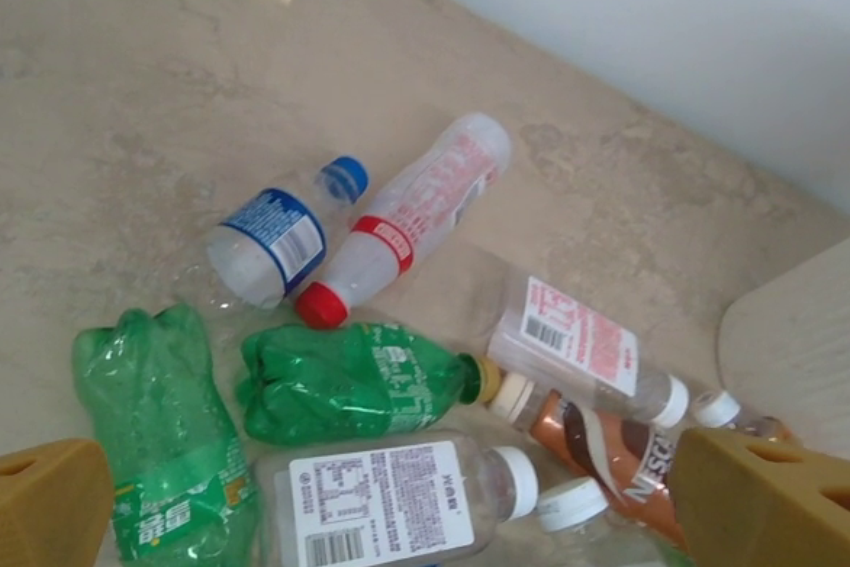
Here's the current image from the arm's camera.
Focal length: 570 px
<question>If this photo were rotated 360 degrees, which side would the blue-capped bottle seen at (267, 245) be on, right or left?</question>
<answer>Left.</answer>
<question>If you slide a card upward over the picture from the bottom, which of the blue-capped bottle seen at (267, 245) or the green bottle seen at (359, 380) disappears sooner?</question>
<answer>The green bottle.</answer>
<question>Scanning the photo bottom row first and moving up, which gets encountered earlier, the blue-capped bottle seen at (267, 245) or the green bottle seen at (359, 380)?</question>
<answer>The green bottle.</answer>
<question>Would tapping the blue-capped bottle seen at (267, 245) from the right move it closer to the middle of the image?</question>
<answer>No.</answer>
